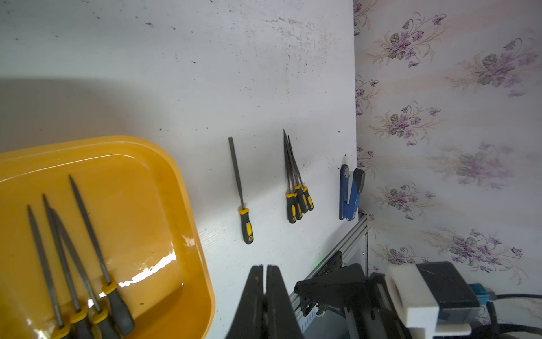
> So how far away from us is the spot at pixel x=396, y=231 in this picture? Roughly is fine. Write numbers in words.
six hundred eighty-four millimetres
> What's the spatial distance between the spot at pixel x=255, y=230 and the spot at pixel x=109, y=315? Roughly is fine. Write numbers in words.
two hundred twenty millimetres
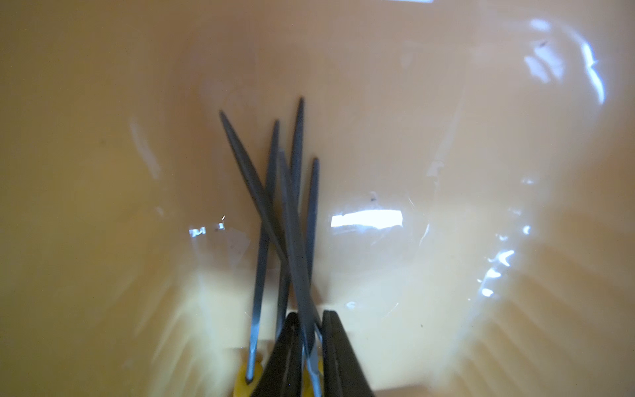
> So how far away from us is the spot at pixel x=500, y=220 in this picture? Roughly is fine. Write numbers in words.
eighty-nine millimetres
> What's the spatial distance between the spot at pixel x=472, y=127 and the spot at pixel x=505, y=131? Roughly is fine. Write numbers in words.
twelve millimetres
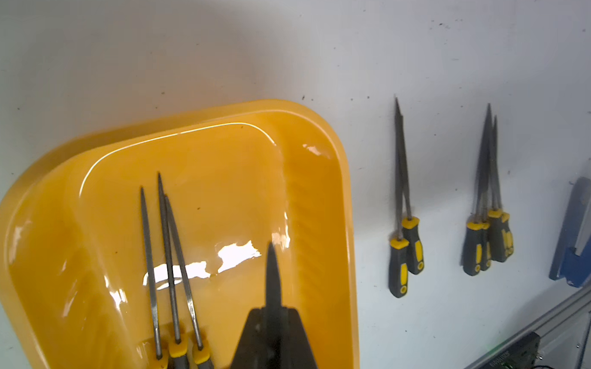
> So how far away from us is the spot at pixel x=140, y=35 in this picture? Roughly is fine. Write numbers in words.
one hundred fifty-seven millimetres
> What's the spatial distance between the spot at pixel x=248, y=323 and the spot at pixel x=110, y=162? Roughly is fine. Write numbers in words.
one hundred thirty-five millimetres
